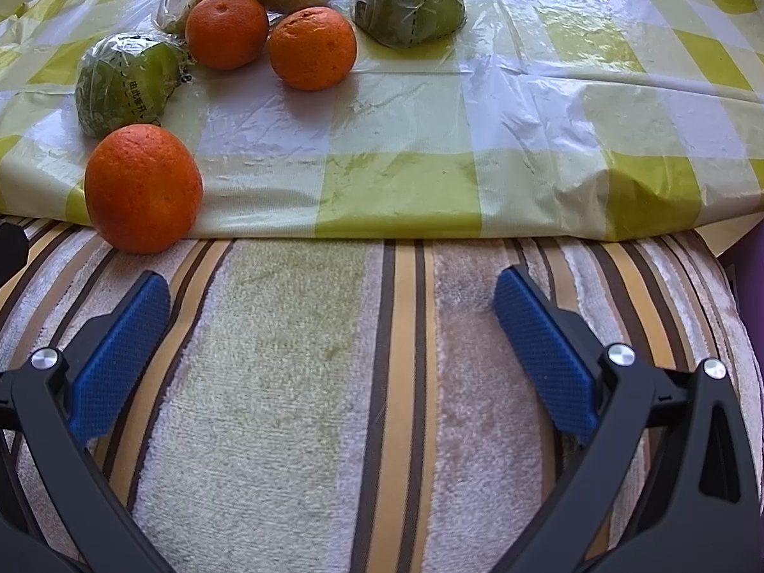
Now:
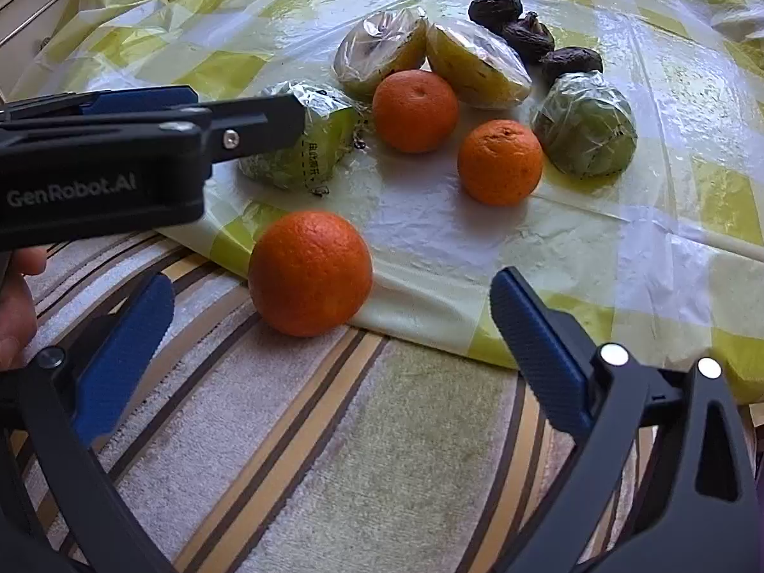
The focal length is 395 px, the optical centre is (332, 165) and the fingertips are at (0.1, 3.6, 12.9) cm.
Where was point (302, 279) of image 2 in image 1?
[122, 174]
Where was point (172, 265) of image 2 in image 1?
[38, 241]
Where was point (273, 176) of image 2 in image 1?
[108, 125]
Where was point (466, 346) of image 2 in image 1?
[311, 226]
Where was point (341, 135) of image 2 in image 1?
[163, 71]
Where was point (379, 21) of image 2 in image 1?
out of view
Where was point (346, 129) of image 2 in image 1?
[167, 66]
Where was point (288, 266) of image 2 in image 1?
[108, 166]
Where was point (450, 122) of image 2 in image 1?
[259, 27]
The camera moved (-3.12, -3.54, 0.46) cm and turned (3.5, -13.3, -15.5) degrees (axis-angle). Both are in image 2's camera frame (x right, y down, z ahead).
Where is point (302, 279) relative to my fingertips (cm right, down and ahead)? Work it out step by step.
In image 1: (122, 174)
Lens distortion: large, but it mostly cancels out here
Without the rotation = (122, 174) rotated by (-3.5, 13.3, 15.5) degrees = (229, 156)
Parallax in y = 156 - 279 = -123 px
Pixels from centre = 156 - 165 = -9 px
Depth = (focal length * move down - pixels from centre * move ahead) / parallax = (395 * (-3.54) - (-9) * 0.46) / (-123) = (-1398.3 - (-4.14)) / (-123) = -1394.16 / (-123) = 11.3 cm
Right of the camera = (x - centre x) * depth / focal length = (302 - 332) * 11.3 / 395 = -0.9 cm
Down from the camera = (y - centre y) * depth / focal length = (279 - 165) * 11.3 / 395 = 3.3 cm
Offset = (right, down, depth) - fingertips = (-0.9, 3.3, 11.3) - (0.1, 3.6, 12.9) = (-1.0, -0.3, -1.6) cm
Between the fingers? yes
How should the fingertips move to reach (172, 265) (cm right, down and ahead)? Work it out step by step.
In image 1: (38, 241)
Lens distortion: too large to triangulate
Depth by eye ~ 16.6 cm
Right of the camera ~ -7.3 cm
Down from the camera ~ 4.5 cm
Offset = (right, down, depth) - fingertips = (-7.3, 4.5, 16.6) - (0.1, 3.6, 12.9) = (-7.4, 0.9, 3.7) cm
Between the fingers? no
